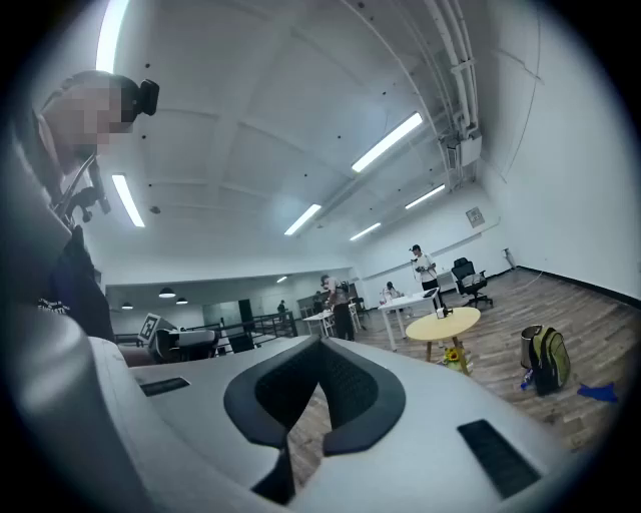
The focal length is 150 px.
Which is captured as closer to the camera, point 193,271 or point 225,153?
point 225,153

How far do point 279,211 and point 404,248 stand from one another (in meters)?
5.00

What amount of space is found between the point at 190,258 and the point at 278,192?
312.1 centimetres

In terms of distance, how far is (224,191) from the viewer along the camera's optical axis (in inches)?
129.31

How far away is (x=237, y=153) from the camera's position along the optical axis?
98.24 inches

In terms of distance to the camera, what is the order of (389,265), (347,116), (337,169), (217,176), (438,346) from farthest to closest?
(389,265) > (337,169) > (217,176) > (347,116) > (438,346)

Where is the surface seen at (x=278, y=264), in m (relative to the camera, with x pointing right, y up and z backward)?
(-1.380, -0.338, -5.177)

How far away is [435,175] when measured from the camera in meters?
3.58

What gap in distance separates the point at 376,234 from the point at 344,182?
3571 millimetres

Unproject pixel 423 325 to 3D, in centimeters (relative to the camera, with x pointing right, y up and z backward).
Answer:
(95.5, -64.6, -114.4)

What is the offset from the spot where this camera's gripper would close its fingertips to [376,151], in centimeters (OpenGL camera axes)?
(90.5, 165.2, -190.2)

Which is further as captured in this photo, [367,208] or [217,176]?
[367,208]

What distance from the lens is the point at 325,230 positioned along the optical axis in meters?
6.16

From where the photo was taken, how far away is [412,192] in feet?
13.56

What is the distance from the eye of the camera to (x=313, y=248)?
6.26m

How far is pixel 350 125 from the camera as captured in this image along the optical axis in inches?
93.31

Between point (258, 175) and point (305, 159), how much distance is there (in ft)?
3.75

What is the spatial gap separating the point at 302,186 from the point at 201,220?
3253 mm

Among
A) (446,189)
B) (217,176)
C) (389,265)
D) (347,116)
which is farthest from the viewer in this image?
(389,265)

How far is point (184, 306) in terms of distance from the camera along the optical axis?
659.8 centimetres

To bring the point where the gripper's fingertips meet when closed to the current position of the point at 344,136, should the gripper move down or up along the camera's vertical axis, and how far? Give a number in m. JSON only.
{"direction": "up", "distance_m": 2.438}

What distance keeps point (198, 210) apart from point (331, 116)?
4.07 metres

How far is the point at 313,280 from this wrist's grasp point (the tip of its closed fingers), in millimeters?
7928

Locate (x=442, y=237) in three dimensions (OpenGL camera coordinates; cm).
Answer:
(454.6, 60.3, -463.4)

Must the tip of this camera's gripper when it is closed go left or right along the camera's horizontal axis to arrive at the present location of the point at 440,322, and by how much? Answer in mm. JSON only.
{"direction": "right", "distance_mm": 1054}

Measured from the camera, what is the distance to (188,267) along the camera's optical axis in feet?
11.39

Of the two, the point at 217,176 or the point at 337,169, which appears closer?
the point at 217,176
